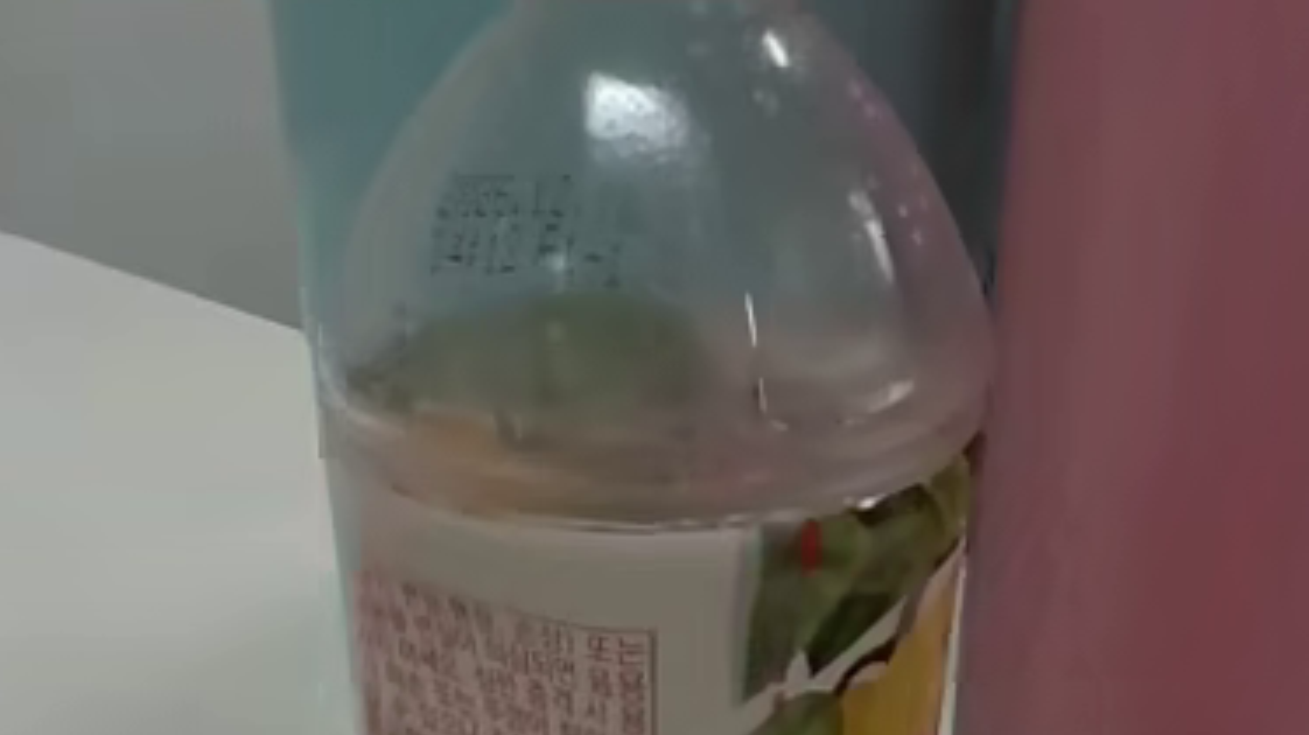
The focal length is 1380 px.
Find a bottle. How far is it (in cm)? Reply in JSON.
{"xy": [652, 565], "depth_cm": 11.4}
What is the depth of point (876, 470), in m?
0.117
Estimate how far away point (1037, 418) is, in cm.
20.0
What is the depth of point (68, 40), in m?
1.376
